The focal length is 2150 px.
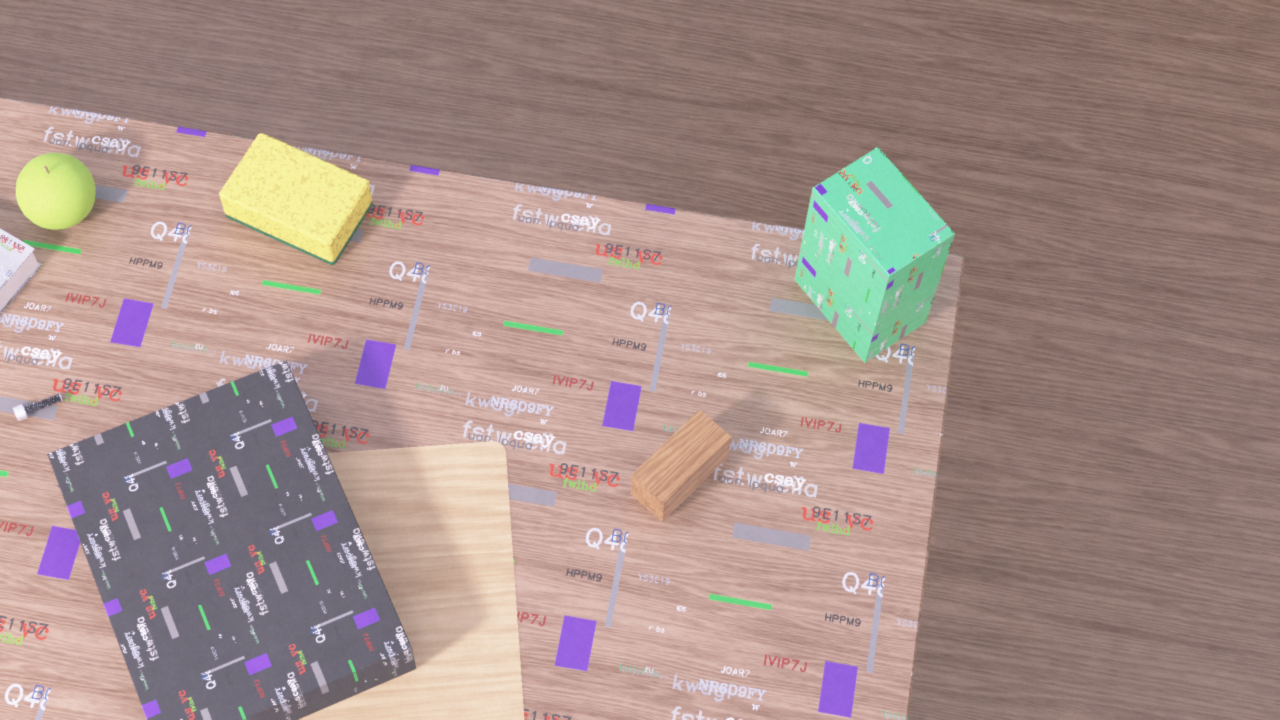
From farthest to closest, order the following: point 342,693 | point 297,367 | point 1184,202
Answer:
point 1184,202 > point 297,367 > point 342,693

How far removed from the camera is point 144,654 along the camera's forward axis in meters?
1.600

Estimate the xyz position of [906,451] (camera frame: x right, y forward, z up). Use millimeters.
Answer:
(217, 1749, -75)

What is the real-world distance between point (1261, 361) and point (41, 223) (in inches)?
61.34

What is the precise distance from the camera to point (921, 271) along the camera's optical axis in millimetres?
1684

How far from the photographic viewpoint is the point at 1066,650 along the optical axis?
8.222 feet

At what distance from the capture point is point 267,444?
1.677m

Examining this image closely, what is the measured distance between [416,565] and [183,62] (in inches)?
52.28

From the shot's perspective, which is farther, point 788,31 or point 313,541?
point 788,31

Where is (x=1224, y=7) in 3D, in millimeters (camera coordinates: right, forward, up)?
(792, 2909, 477)

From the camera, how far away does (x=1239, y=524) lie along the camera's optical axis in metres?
2.581

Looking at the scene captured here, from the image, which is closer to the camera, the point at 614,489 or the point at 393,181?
the point at 614,489

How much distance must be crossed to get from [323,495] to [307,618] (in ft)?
0.328

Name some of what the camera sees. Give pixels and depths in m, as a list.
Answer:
- box [231, 557]: 1.635 m
- block [680, 465]: 1.694 m

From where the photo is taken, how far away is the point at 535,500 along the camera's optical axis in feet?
5.648

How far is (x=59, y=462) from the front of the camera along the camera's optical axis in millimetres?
1665

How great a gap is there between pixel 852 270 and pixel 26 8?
61.75 inches

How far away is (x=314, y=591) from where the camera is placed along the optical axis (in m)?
1.625
